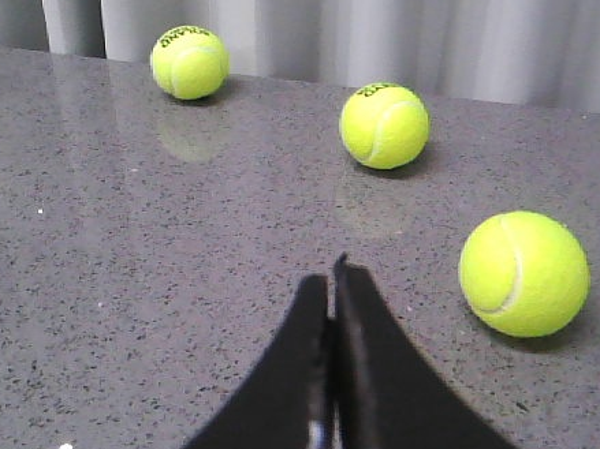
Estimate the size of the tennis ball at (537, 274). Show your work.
Real size: about 6.7 cm
Edges: (458, 274), (589, 274)
Size in the image = 589 - 458 = 131 px
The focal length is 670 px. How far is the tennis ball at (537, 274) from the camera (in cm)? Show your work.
Distance = focal length * real size / size in the image = 670 * 6.7 / 131 = 34.3 cm
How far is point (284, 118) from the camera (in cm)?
59.9
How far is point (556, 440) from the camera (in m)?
0.316
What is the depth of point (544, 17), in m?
0.620
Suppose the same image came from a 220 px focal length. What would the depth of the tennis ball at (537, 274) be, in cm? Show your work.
Distance = focal length * real size / size in the image = 220 * 6.7 / 131 = 11.3 cm
